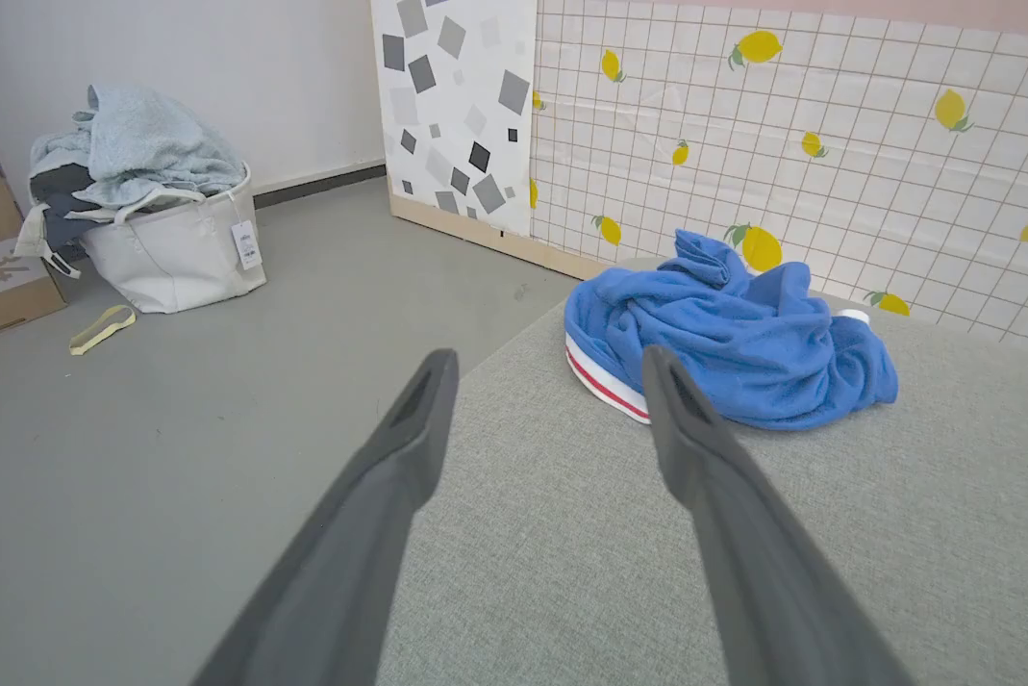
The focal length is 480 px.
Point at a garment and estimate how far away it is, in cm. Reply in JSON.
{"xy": [736, 341], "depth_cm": 27.9}
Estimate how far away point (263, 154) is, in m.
1.513
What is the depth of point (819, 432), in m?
0.295
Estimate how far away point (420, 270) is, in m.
1.263
